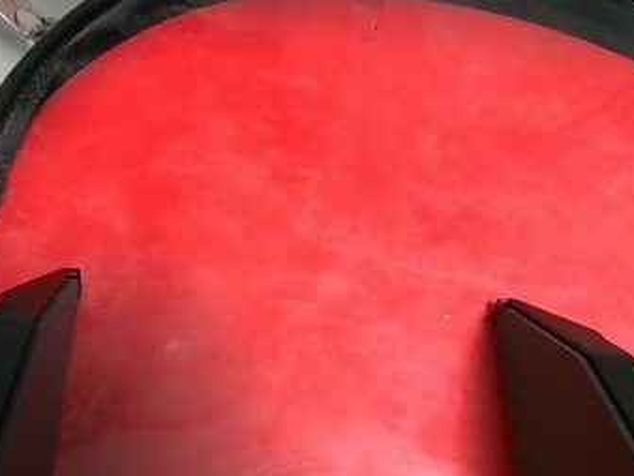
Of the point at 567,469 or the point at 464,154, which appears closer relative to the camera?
the point at 567,469

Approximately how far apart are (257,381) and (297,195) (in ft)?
0.12

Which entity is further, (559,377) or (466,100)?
(466,100)

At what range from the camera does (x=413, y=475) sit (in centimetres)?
11.8

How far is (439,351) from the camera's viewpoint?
12.8 cm

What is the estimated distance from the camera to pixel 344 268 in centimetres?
13.2

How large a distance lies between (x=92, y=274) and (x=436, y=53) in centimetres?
8.3

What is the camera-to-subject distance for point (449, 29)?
0.16m

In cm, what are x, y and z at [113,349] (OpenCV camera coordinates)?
(-3.3, 1.8, 11.9)

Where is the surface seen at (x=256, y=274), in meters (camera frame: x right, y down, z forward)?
(-0.011, 0.006, 0.129)

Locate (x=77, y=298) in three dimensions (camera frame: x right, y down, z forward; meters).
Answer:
(-0.040, 0.010, 0.120)

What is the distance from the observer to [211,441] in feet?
0.38

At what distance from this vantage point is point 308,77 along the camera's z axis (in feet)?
0.49

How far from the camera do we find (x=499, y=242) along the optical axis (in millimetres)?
140

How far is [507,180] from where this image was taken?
0.480 ft

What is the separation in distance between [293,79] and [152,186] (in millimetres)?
37

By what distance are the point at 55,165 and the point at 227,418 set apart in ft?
0.18

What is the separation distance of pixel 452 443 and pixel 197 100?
0.256 ft

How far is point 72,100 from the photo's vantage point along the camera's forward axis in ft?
0.46

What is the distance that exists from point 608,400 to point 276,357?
0.05m
